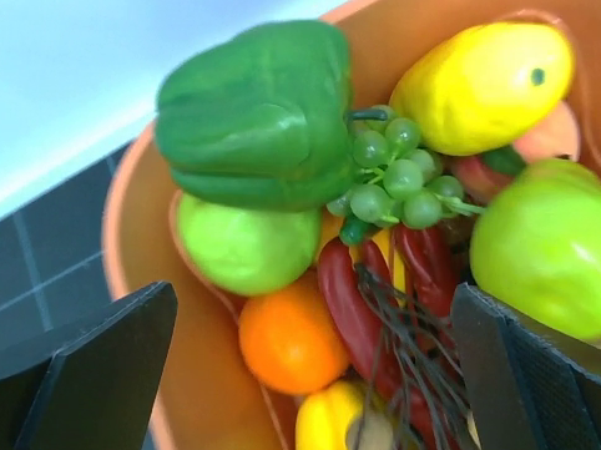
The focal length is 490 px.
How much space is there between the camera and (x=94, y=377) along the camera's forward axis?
0.318ft

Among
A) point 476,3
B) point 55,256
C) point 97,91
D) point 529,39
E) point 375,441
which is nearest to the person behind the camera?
point 529,39

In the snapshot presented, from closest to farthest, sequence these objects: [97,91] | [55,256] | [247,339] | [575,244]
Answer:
1. [575,244]
2. [247,339]
3. [97,91]
4. [55,256]

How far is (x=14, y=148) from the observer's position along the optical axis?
440 millimetres

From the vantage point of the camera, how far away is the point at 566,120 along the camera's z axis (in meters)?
0.273

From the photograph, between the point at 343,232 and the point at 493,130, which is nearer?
the point at 493,130

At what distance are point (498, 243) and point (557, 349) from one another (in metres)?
0.123

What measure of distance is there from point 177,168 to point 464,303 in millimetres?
139

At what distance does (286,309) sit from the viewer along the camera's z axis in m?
0.284

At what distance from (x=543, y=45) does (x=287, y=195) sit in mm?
127

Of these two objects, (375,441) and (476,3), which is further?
(476,3)

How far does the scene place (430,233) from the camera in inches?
11.43

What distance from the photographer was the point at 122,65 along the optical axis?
40.7 cm

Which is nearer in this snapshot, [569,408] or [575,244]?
[569,408]

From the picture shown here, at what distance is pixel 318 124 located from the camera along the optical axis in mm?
194

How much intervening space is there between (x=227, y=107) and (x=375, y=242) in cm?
13.0

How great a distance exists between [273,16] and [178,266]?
0.254 m

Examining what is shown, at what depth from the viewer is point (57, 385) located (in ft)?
0.274

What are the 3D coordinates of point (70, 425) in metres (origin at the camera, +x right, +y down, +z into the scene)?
(-0.041, 0.036, 0.088)

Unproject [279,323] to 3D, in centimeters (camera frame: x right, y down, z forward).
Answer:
(-1.2, 5.7, 28.2)

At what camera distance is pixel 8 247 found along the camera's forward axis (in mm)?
472

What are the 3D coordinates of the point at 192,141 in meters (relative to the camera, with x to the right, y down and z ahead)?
(-0.045, -0.035, 0.206)

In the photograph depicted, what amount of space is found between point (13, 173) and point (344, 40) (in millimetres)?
387
